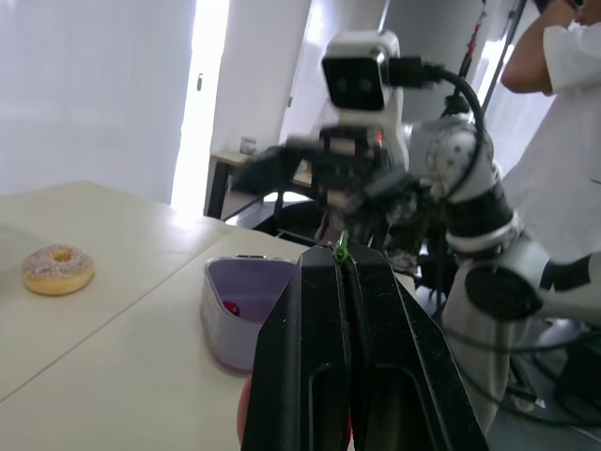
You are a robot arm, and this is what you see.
From the camera's viewpoint, the farther of point 331,179 and point 473,164 is point 473,164.
From the camera's viewpoint, the farther of point 562,97 and point 476,201 is point 562,97.
From the camera's viewpoint, the farther of point 337,257 and point 578,53 is point 578,53.
As the crow flies, point 544,127 to point 562,97 is 7.6 centimetres.
